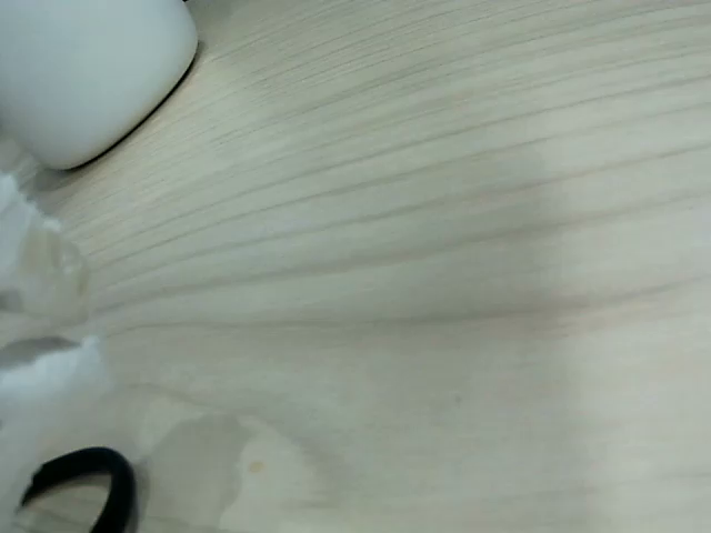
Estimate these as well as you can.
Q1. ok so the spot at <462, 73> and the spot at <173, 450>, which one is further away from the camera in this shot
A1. The spot at <462, 73>

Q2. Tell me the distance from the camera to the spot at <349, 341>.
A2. Approx. 89 mm

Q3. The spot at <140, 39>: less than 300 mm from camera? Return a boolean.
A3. True

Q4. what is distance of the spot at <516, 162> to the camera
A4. Approx. 96 mm

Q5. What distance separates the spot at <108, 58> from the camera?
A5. Approx. 170 mm

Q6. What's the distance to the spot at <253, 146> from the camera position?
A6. Approx. 141 mm

